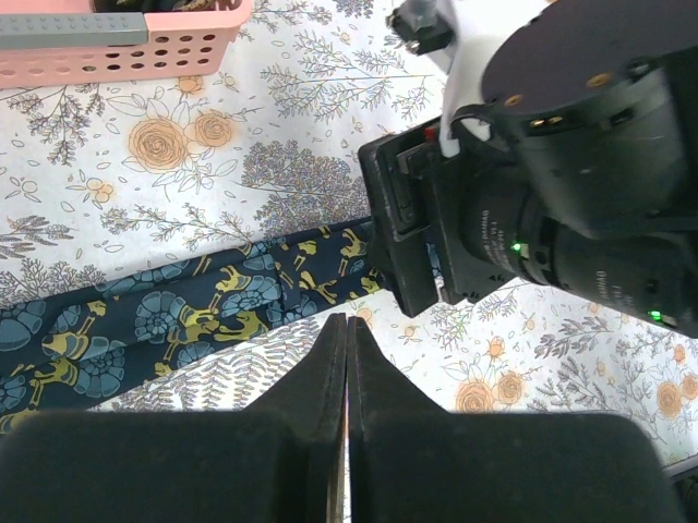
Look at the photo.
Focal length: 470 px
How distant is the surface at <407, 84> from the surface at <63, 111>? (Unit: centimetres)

27.8 centimetres

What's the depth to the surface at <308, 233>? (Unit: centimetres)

35.7 centimetres

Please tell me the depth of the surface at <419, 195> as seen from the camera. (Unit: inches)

9.2 inches

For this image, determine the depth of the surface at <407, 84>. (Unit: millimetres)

432 millimetres

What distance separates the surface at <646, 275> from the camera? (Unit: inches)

5.9 inches

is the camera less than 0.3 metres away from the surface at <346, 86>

No

